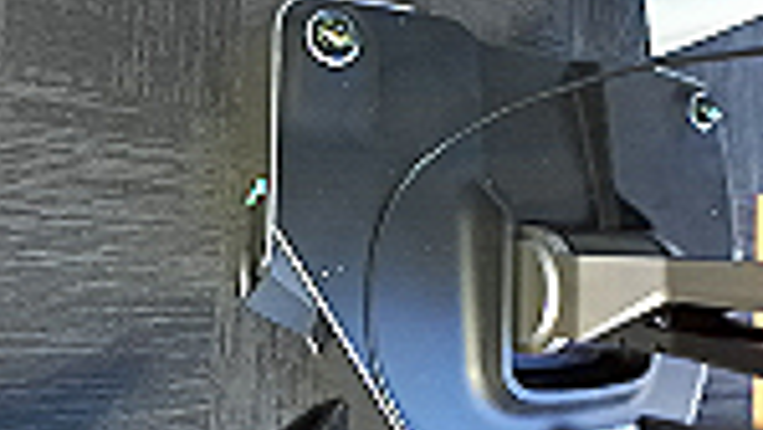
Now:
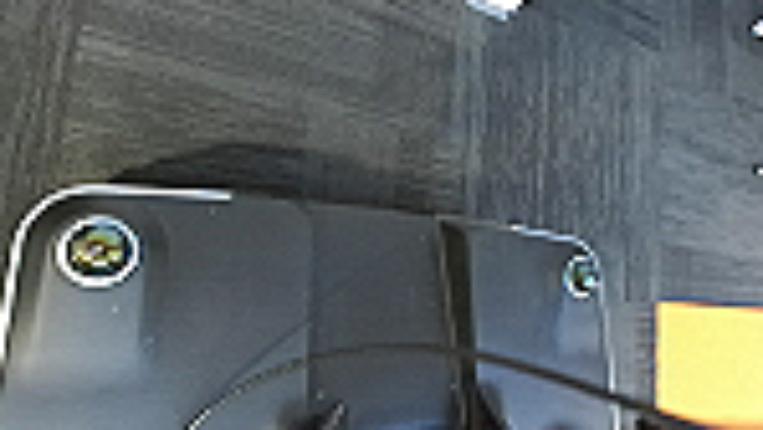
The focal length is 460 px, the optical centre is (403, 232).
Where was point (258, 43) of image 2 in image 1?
out of view
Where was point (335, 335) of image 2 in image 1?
[495, 141]
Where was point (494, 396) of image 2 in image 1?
[630, 203]
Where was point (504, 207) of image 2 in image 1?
hidden
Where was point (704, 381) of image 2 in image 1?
out of view
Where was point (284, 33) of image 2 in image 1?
out of view
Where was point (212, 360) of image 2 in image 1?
[415, 135]
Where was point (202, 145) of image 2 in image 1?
hidden
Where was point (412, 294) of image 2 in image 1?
[553, 117]
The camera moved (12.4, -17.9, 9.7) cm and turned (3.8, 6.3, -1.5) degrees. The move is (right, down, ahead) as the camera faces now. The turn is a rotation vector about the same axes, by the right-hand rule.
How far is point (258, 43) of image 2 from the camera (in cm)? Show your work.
In image 1: out of view, so can't triangulate
Depth by eye ~ 70.8 cm
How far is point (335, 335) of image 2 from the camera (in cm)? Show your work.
In image 1: (495, 141)
Lens distortion: small
Corrected for the turn = (495, 141) rotated by (-3.8, -6.3, 1.5) degrees = (445, 175)
Disparity in y = 175 - 335 = -160 px
Pixels from centre = 175 - 232 = -57 px
Depth = (focal length * move down - pixels from centre * move ahead) / disparity = (460 * (-17.9) - (-57) * 9.7) / (-160) = (-8234 - (-552.9)) / (-160) = -7681.1 / (-160) = 48.0 cm
